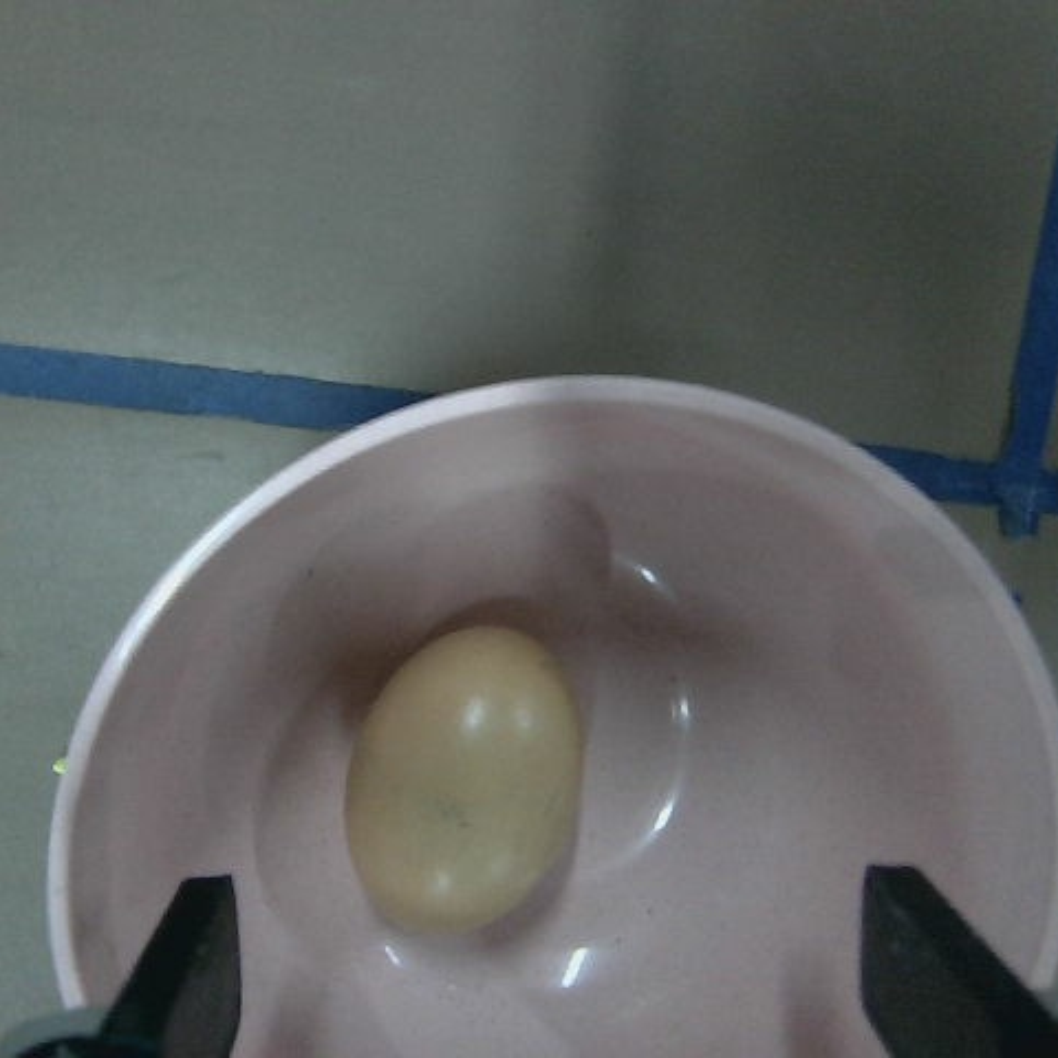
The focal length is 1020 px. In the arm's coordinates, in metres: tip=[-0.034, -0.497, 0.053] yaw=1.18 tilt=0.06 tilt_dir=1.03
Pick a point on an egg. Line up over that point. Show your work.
Egg: pixel (468, 750)
Spot straight below the gripper: (530, 858)
Offset right in the picture ≈ -0.010 m
Offset up in the picture ≈ 0.019 m
Picture right, in the arm's axes = (cos(yaw), sin(yaw)) = (cos(1.18), sin(1.18)) = (0.381, 0.925)
Picture up, in the arm's axes = (-sin(yaw), cos(yaw)) = (-0.925, 0.381)
Move = offset right · picture right + offset up · picture up = -0.010 · (0.381, 0.925) + 0.019 · (-0.925, 0.381) = (-0.021, -0.002) m
New position = tip + move = (-0.034, -0.497) + (-0.021, -0.002) = (-0.055, -0.499) m
Length of the move = √((-0.021)² + (-0.002)²) = 0.021 m
Already lined up (within 0.02 m)? 0.021 ≥ 0.02, so no
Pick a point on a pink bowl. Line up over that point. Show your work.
Pink bowl: pixel (816, 695)
Spot straight below the gripper: (530, 858)
Offset right in the picture ≈ 0.055 m
Offset up in the picture ≈ 0.022 m
Picture right, in the arm's axes = (cos(yaw), sin(yaw)) = (cos(1.18), sin(1.18)) = (0.381, 0.925)
Picture up, in the arm's axes = (-sin(yaw), cos(yaw)) = (-0.925, 0.381)
Move = offset right · picture right + offset up · picture up = 0.055 · (0.381, 0.925) + 0.022 · (-0.925, 0.381) = (0.001, 0.059) m
New position = tip + move = (-0.034, -0.497) + (0.001, 0.059) = (-0.033, -0.438) m
Length of the move = √(0.001² + 0.059²) = 0.059 m
Already lined up (within 0.02 m)? 0.059 ≥ 0.02, so no
